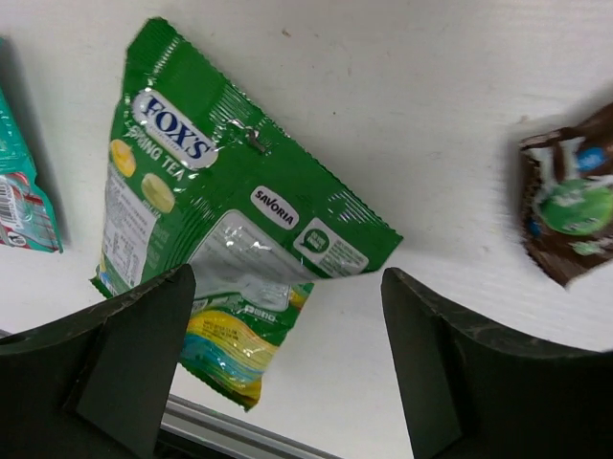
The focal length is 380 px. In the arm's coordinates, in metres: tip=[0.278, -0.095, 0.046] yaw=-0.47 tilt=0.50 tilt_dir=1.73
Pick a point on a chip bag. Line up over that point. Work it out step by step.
Chip bag: pixel (214, 191)
Spot straight below the gripper: (293, 263)
Offset right in the picture ≈ -0.032 m
Offset up in the picture ≈ 0.028 m
Picture right, in the arm's axes = (cos(yaw), sin(yaw)) = (cos(-0.47), sin(-0.47)) = (0.892, -0.453)
Picture up, in the arm's axes = (-sin(yaw), cos(yaw)) = (0.453, 0.892)
Move = offset right × picture right + offset up × picture up = -0.032 × (0.892, -0.453) + 0.028 × (0.453, 0.892) = (-0.016, 0.039) m
New position = tip + move = (0.278, -0.095) + (-0.016, 0.039) = (0.262, -0.056) m
Distance to move = √((-0.016)² + 0.039²) = 0.042 m
Already lined up (within 0.02 m)? 0.042 ≥ 0.02, so no
